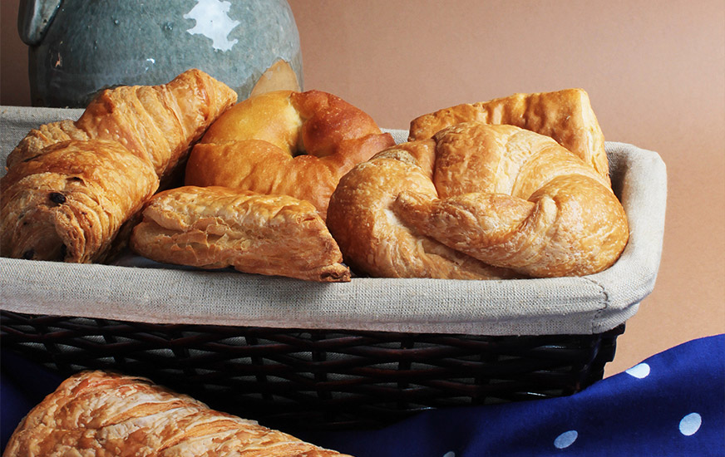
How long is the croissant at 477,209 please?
13.6 cm
